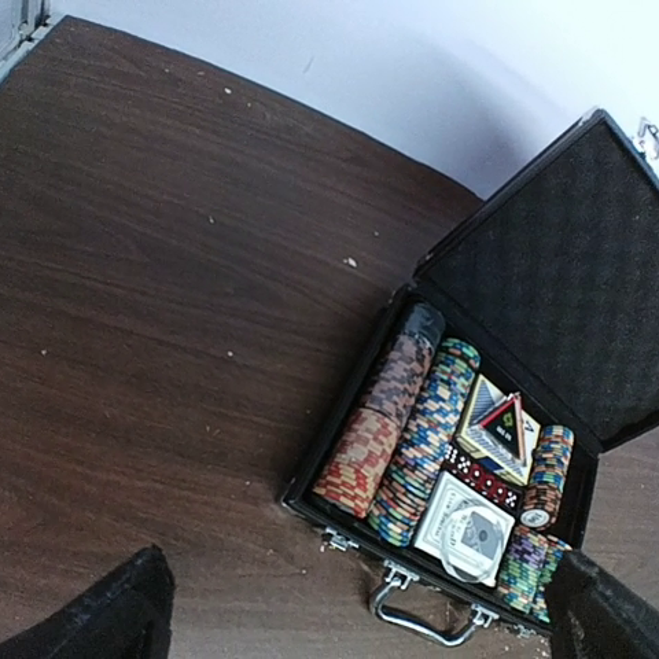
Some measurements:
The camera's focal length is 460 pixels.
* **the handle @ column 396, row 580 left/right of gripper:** right
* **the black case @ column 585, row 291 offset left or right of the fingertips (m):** 0.195 to the right
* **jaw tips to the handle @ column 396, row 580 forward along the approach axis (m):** 0.138
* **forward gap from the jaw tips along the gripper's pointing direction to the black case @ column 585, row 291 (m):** 0.289
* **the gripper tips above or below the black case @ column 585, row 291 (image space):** below
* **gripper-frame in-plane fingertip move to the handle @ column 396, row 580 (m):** 0.026 to the right, then 0.187 down
